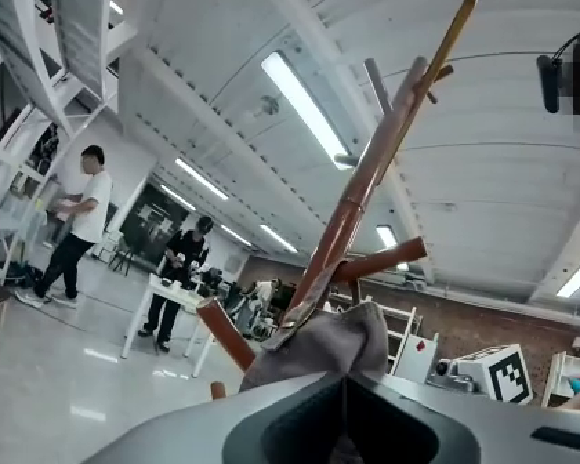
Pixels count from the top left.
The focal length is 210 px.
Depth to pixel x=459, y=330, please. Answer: 2.65 metres.
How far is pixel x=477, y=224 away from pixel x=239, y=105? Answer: 3.30 metres.
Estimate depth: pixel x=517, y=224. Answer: 1.49 metres.
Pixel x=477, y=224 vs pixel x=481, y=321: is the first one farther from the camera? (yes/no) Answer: No.
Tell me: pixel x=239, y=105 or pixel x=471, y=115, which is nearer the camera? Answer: Pixel x=471, y=115.
